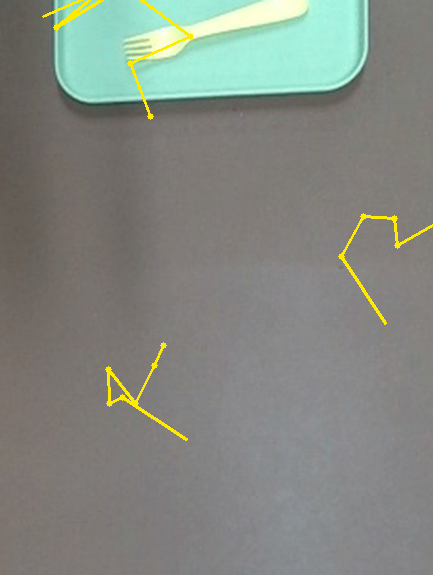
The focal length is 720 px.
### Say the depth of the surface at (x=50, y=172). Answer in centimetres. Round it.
approx. 64 cm

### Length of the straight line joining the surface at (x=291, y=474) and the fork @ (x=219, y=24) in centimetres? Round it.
approx. 39 cm

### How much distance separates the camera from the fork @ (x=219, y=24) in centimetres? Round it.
approx. 64 cm

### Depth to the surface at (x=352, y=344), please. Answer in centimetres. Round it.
approx. 62 cm

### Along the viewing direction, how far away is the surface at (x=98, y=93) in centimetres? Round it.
approx. 64 cm

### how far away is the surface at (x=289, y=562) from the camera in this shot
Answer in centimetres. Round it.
approx. 61 cm

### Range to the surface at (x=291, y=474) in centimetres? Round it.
approx. 61 cm

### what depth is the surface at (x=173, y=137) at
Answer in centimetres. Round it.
approx. 64 cm

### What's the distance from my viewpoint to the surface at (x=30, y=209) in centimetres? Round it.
approx. 64 cm

